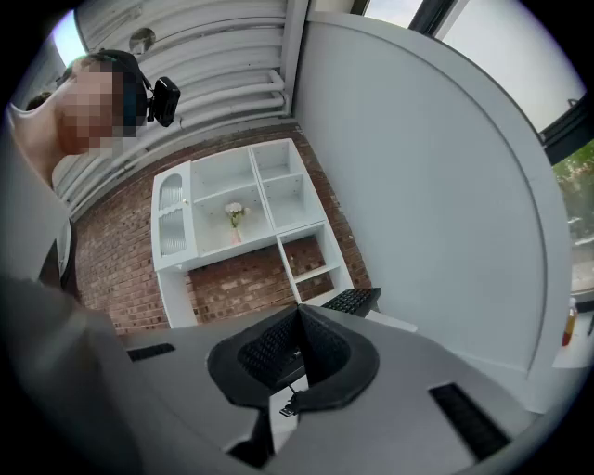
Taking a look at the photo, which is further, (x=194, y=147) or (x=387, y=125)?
(x=194, y=147)

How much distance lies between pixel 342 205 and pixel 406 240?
0.62 meters

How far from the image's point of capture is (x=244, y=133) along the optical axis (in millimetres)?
1292

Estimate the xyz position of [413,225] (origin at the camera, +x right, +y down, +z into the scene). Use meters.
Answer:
(0.591, -0.054, 0.595)

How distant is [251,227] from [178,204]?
1.582 ft

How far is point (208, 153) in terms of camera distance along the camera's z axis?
1174 millimetres

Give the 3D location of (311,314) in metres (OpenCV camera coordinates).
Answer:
(0.009, 0.053, 0.087)

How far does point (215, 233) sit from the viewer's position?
0.90 m

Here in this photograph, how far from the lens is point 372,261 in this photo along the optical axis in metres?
0.99

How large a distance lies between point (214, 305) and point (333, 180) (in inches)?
54.30

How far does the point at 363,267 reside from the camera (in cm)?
106.9

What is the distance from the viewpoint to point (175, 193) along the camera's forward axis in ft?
2.29

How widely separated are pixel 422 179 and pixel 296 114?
1579 millimetres

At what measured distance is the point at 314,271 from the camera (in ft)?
2.71

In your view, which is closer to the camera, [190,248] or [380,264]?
[190,248]

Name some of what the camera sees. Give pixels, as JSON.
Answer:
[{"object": "keyboard", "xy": [353, 300]}]

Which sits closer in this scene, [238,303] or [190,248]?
[190,248]

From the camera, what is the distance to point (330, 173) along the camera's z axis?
1172 mm
